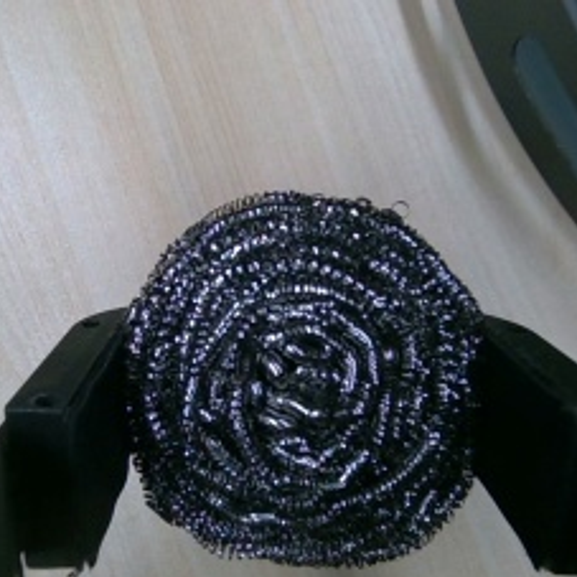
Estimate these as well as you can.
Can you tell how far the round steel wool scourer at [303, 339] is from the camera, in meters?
0.08
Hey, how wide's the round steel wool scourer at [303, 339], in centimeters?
5
